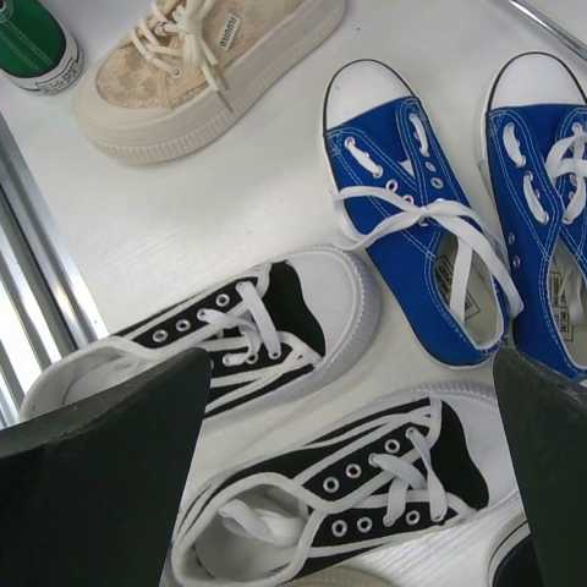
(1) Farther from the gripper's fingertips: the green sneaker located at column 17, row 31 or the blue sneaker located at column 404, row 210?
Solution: The green sneaker.
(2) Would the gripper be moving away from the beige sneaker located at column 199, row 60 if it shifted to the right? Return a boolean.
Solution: True
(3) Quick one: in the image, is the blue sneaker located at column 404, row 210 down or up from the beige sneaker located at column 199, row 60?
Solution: Down.
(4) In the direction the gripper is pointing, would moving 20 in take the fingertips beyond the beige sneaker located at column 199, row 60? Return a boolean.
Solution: True
